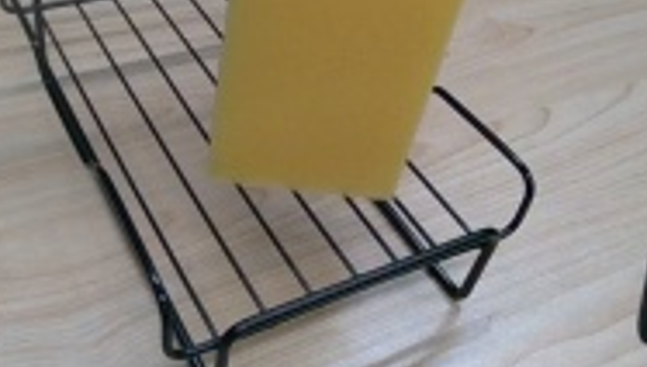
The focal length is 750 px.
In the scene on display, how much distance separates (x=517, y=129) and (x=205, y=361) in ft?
0.669

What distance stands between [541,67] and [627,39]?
0.243 ft

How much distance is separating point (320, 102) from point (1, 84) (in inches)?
6.87

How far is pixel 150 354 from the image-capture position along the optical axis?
0.258 m

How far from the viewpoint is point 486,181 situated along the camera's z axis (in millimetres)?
353

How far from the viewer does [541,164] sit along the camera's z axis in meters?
0.369

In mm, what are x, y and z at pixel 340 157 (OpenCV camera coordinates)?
(5, -9, 264)

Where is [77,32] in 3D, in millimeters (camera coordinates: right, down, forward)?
(-127, -78, 376)

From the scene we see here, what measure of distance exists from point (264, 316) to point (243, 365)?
4.8 centimetres

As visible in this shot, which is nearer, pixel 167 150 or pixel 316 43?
pixel 316 43

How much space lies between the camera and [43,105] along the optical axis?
0.331 metres

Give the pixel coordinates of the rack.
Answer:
[202,330]

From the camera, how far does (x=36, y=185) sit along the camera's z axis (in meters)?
0.299

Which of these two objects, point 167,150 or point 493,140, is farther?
point 167,150

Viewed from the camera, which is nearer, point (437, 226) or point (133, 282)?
point (133, 282)

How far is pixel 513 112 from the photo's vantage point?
394mm

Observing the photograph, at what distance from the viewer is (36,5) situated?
0.323 m

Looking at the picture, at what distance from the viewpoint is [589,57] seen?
445 mm
